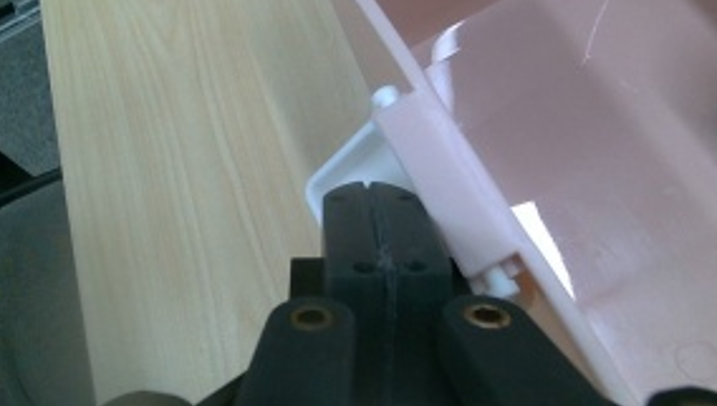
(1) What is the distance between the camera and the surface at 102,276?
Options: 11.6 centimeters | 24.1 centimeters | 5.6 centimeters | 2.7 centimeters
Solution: 24.1 centimeters
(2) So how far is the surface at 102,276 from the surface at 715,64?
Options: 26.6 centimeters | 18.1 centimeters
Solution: 26.6 centimeters
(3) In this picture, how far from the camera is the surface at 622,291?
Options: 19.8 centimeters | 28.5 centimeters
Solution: 19.8 centimeters
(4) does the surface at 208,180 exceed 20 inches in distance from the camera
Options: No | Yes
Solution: No
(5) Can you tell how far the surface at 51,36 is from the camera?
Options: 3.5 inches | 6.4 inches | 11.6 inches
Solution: 11.6 inches
